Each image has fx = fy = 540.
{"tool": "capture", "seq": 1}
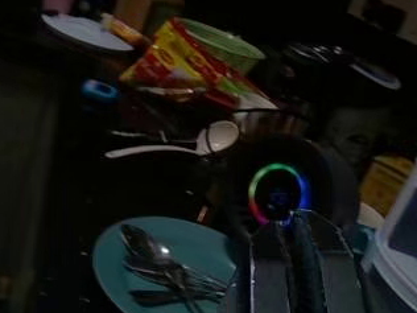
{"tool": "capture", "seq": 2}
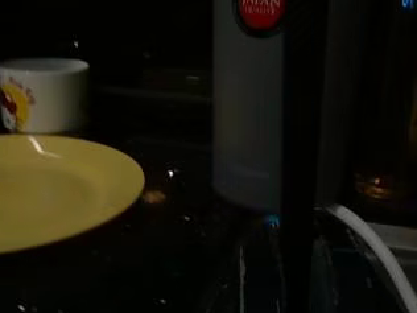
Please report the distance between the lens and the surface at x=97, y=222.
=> about 382 millimetres
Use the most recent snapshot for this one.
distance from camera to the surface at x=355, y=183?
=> about 447 millimetres
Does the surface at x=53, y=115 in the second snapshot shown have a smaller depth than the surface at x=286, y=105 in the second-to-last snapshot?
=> yes
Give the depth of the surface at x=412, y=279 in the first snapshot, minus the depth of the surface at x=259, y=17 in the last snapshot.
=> 146 millimetres
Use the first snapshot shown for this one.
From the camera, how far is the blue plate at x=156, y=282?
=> about 552 millimetres
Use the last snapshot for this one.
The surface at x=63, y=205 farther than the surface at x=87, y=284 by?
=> about 90 millimetres
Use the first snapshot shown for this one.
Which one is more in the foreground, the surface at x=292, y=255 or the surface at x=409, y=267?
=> the surface at x=292, y=255
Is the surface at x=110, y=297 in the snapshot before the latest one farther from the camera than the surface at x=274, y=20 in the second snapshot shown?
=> yes
